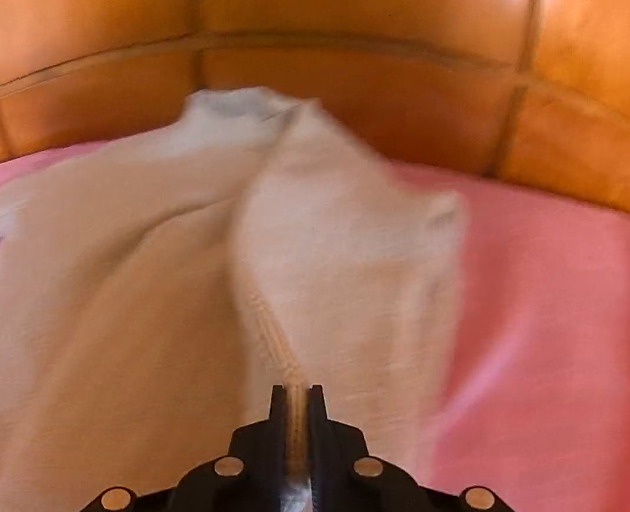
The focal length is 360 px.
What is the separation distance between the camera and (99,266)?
0.232 meters

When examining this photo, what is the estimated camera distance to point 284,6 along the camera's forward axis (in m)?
0.324

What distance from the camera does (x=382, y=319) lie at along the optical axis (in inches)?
7.57

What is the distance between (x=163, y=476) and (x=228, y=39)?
0.414m

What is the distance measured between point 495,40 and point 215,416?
434 mm

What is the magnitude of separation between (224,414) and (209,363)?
0.102 feet

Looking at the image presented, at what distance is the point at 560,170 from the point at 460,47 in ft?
0.694

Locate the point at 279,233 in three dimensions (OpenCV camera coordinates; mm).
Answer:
(-21, -13, 217)

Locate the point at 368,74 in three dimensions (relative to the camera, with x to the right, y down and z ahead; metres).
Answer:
(0.062, -0.205, 0.371)

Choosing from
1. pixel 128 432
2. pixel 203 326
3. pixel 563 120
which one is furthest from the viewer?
pixel 563 120

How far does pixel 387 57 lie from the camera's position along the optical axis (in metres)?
0.355

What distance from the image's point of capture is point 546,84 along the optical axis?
0.331 metres

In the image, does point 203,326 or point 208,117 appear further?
point 208,117

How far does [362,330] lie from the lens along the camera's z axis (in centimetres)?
18.4

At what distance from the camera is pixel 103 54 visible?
1.177 ft

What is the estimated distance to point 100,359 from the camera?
18.4 cm

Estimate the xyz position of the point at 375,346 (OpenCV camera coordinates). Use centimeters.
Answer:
(3.1, 4.5, 17.9)

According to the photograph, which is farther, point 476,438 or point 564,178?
point 564,178

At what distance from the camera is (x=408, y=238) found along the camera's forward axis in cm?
23.6

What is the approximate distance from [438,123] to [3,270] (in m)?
0.482

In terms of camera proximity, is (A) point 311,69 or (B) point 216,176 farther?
(A) point 311,69

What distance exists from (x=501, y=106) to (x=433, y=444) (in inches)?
14.90

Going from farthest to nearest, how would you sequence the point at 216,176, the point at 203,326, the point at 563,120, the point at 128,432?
the point at 563,120 > the point at 216,176 > the point at 203,326 > the point at 128,432
